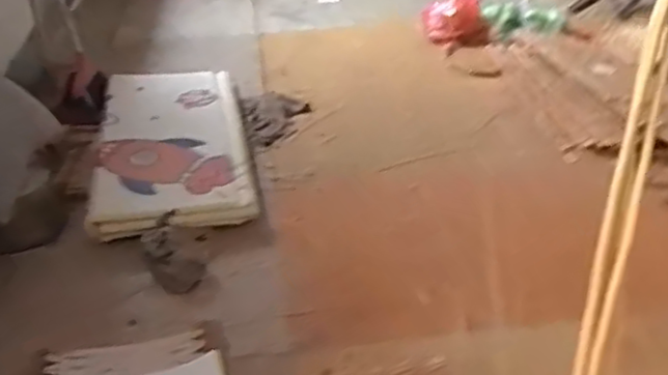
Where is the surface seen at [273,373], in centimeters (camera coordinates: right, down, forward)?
(-10.3, 31.5, 120.8)

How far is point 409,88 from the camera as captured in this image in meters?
2.24

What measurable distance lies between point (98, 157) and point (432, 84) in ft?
3.50

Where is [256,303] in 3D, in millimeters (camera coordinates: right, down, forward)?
(-152, 228, 1410)

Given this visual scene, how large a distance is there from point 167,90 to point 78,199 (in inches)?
20.23

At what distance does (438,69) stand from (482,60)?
0.15 meters

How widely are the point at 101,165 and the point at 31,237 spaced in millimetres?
236

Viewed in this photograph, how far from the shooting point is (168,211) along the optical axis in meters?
1.53

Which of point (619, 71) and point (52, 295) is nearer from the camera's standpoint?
point (52, 295)

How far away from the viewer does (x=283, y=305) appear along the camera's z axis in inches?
55.26

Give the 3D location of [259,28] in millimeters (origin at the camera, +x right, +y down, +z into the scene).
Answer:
(-276, -592, 2660)

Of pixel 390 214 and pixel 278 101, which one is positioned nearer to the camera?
pixel 390 214

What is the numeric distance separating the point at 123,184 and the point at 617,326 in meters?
1.06

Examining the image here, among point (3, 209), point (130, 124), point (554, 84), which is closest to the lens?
point (3, 209)

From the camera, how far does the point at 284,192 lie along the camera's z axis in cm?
174.0

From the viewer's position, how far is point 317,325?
1351mm

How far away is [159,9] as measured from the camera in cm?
250.2

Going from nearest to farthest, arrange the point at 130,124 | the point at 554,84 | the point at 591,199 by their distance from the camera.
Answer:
the point at 591,199, the point at 130,124, the point at 554,84

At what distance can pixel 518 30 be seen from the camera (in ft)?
7.65

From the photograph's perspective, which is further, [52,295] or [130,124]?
[130,124]

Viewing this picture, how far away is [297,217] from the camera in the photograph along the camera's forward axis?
1665mm

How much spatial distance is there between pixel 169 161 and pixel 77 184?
0.21 meters

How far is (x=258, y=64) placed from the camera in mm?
2379
